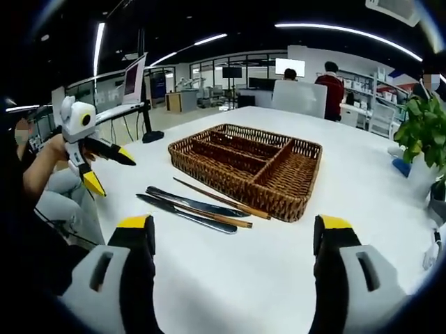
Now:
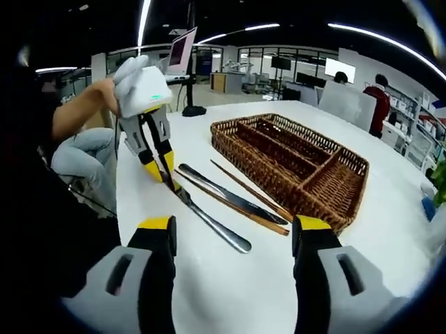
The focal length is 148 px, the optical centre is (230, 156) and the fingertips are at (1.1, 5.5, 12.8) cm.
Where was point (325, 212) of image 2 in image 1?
[278, 197]
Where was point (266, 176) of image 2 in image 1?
[222, 180]
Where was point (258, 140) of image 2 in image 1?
[212, 152]
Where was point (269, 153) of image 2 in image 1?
[224, 160]
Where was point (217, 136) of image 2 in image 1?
[175, 156]
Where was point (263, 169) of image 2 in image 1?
[217, 175]
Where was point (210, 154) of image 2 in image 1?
[172, 173]
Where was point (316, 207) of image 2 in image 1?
[269, 195]
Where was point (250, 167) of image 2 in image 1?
[207, 176]
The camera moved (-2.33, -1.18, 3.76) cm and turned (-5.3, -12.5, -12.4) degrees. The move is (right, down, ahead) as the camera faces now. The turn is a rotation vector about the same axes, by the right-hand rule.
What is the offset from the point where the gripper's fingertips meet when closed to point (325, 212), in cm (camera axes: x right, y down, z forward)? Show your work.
Match in image 1: (278, 197)
Lens distortion: too large to triangulate
Depth ≈ 15.6 cm
Right of the camera ≈ 12.6 cm
Down from the camera ≈ 7.4 cm
From the fingertips = (right, down, depth) - fingertips = (12.6, 7.4, 15.6) - (1.1, 5.5, 12.8) = (11.5, 1.9, 2.8) cm
Between the fingers? no
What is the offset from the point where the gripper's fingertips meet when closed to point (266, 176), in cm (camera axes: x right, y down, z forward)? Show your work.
Match in image 1: (222, 180)
Lens distortion: too large to triangulate
Depth ≈ 24.0 cm
Right of the camera ≈ 6.1 cm
Down from the camera ≈ 3.3 cm
From the fingertips = (right, down, depth) - fingertips = (6.1, 3.3, 24.0) - (1.1, 5.5, 12.8) = (5.0, -2.2, 11.2) cm
Between the fingers? no
